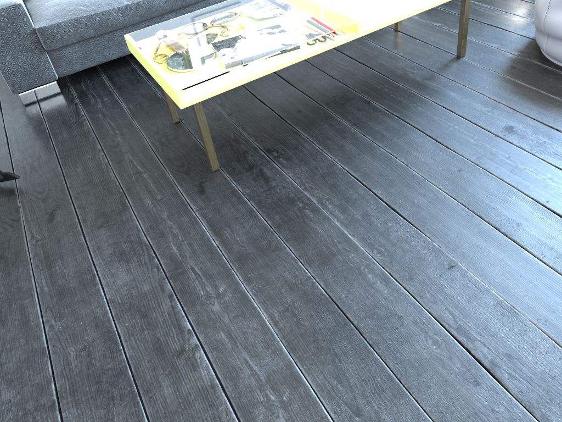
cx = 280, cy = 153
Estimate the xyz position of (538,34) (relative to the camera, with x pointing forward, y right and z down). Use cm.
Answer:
(209, 111, -51)

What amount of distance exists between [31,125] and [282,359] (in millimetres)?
1723

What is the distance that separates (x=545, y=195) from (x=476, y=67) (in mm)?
822

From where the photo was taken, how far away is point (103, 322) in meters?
1.32

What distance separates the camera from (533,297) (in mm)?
1199

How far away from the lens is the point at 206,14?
11733mm

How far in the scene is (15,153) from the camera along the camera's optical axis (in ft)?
6.86

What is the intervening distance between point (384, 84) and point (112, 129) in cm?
121

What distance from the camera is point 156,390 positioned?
3.76ft

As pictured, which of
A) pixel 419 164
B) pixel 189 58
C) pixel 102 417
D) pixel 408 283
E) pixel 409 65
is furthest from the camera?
pixel 189 58

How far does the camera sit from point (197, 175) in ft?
5.84

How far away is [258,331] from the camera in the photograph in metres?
1.23

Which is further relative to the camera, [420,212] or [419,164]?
[419,164]

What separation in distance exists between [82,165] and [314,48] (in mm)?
1037

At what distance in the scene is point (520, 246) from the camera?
1327mm

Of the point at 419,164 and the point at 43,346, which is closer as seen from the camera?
the point at 43,346

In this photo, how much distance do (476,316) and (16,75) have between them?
7.34ft

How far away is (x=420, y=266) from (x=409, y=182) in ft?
1.15

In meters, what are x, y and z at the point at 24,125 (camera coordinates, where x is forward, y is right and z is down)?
(2.28, -1.21, -0.13)

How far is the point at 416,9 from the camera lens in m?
1.82

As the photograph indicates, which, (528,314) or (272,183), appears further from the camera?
(272,183)

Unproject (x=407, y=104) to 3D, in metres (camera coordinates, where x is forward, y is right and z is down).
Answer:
(1.96, 0.51, -0.20)

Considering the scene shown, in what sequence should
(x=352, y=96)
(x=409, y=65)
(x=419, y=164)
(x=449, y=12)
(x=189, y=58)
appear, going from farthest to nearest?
(x=189, y=58)
(x=449, y=12)
(x=409, y=65)
(x=352, y=96)
(x=419, y=164)
